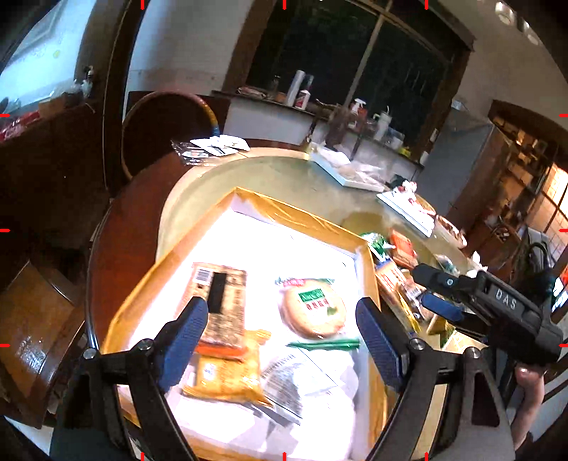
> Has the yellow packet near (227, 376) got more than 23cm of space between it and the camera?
no
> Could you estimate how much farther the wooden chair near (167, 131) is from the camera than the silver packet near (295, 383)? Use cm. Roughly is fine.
The wooden chair near (167, 131) is farther from the camera than the silver packet near (295, 383) by 114cm.
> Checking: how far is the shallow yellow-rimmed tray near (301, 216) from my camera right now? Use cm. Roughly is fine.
As far as I can tell, the shallow yellow-rimmed tray near (301, 216) is 34cm from the camera.
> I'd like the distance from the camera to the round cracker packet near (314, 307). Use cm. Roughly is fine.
The distance from the camera to the round cracker packet near (314, 307) is 23cm.
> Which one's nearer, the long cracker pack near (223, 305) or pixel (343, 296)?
Measured from the camera, the closer of the long cracker pack near (223, 305) and pixel (343, 296) is the long cracker pack near (223, 305).
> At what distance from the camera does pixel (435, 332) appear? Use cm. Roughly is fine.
Along the camera's viewing axis, pixel (435, 332) is 26cm out.
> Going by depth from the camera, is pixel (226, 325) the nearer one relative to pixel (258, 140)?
yes
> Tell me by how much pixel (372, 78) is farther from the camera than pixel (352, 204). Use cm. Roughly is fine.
Depth-wise, pixel (372, 78) exceeds pixel (352, 204) by 69cm.
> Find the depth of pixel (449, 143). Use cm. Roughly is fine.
The range from the camera to pixel (449, 143) is 135cm.
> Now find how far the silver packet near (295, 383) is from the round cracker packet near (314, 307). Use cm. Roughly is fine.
Straight-line distance, the round cracker packet near (314, 307) to the silver packet near (295, 383): 10cm.
